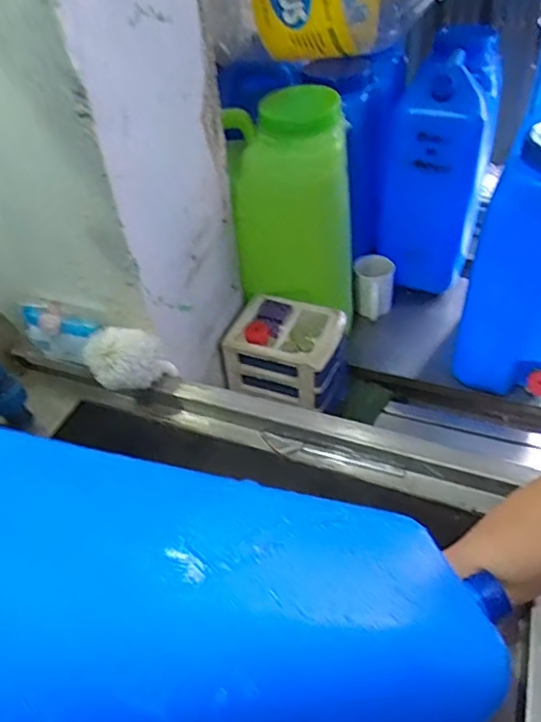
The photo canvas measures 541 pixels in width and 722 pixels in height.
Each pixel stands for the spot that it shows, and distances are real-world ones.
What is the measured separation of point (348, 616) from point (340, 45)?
3.005ft

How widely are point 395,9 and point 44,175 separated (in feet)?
2.32

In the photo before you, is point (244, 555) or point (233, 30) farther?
point (233, 30)

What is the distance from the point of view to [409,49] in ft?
4.57

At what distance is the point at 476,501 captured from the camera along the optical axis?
1.855 feet

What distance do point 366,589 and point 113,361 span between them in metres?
0.40

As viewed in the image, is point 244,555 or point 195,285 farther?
point 195,285

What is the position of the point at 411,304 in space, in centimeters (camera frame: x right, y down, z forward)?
(29.3, -11.7, 114.6)

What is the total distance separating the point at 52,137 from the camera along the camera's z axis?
537 mm

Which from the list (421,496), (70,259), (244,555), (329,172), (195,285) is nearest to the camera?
(244,555)

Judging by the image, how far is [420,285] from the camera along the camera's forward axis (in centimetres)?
114.5

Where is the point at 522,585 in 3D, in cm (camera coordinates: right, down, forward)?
(19.6, 17.4, 43.0)

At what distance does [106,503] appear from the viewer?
11.42 inches

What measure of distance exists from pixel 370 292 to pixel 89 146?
63.1 centimetres

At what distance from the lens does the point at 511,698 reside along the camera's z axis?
444 mm

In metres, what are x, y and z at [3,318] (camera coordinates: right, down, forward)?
(-0.349, -0.055, 0.744)

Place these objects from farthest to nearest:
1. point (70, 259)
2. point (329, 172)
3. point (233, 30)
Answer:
point (233, 30)
point (329, 172)
point (70, 259)

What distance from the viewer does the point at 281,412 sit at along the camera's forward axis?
0.64 metres

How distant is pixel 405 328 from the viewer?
1.12 metres

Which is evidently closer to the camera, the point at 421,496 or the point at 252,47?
the point at 421,496

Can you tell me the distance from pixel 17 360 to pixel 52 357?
6.1 centimetres

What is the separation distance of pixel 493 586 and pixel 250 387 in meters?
0.54

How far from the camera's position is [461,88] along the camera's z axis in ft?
2.97
